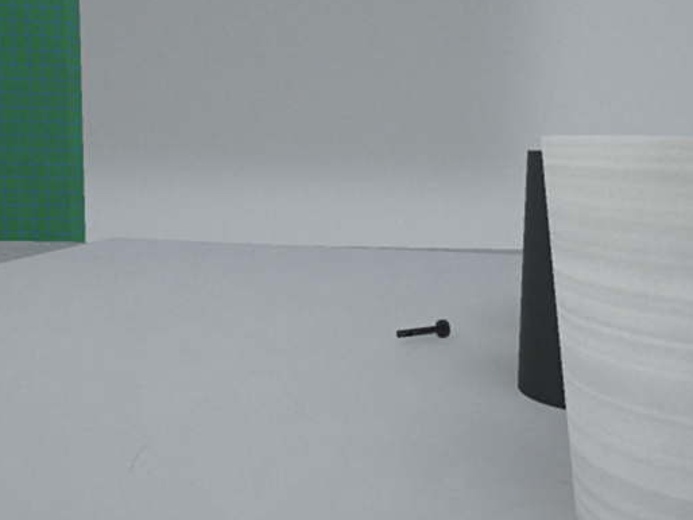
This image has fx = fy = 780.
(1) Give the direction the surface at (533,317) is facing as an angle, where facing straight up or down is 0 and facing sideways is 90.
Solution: 90 degrees
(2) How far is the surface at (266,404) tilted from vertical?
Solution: 90 degrees
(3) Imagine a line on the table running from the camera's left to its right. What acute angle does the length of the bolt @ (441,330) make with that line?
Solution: 28 degrees
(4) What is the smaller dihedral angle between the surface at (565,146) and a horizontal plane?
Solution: 82 degrees
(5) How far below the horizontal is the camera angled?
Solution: 8 degrees
